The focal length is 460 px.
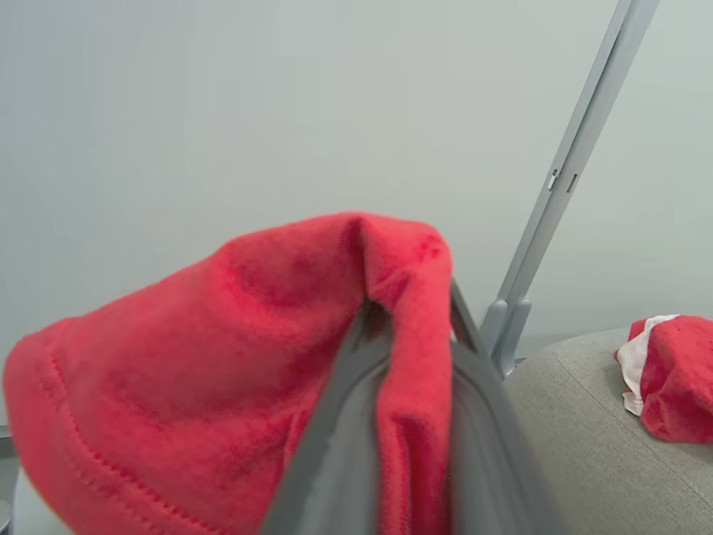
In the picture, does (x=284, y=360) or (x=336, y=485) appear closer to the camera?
(x=336, y=485)

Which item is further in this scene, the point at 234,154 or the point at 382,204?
the point at 382,204

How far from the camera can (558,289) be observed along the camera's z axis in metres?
0.888

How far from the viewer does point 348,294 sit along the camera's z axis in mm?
99

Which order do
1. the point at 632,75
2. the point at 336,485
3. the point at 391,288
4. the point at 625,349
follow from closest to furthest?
the point at 336,485 → the point at 391,288 → the point at 625,349 → the point at 632,75

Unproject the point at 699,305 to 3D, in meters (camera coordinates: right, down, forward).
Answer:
(0.937, 0.106, 1.154)

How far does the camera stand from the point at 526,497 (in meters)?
0.060

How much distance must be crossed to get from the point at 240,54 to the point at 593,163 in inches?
23.61

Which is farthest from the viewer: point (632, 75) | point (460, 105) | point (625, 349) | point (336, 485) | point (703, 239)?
point (703, 239)

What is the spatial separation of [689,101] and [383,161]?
2.004 ft

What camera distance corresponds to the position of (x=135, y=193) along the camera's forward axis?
0.500 meters

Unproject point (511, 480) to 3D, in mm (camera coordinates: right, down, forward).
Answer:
(22, 30, 62)

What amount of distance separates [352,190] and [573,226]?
46.1cm

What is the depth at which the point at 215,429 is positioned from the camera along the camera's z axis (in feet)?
0.353

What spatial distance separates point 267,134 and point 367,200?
16.0 centimetres

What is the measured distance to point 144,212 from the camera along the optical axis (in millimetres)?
513

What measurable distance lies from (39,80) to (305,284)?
0.450 metres

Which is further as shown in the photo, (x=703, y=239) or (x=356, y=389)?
(x=703, y=239)

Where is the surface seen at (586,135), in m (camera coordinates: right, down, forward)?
(0.382, -0.219, 0.719)

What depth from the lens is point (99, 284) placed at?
0.535 meters

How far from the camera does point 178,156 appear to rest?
1.630ft

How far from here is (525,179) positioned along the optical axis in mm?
715

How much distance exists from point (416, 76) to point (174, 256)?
14.26 inches
